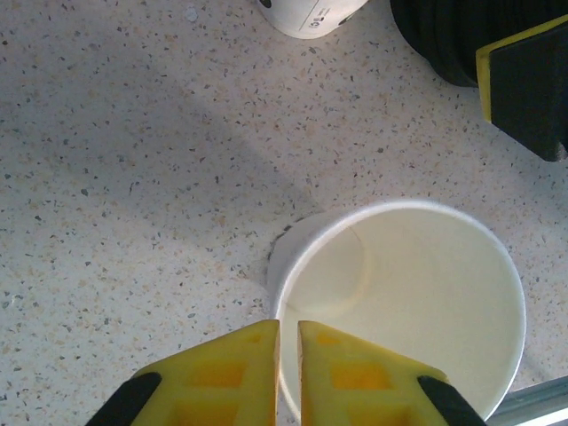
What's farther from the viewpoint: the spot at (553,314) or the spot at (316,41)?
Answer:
The farther one is the spot at (553,314).
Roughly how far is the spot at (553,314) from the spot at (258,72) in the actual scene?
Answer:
Roughly 26.9 centimetres.
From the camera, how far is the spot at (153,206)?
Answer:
Looks like 19.8 centimetres.
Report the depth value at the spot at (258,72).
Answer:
About 20.4 centimetres.
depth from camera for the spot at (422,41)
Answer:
Looks like 20.8 centimetres.
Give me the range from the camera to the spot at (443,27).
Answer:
18.8 centimetres.
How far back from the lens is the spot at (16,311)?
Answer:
Close to 18.8 centimetres.
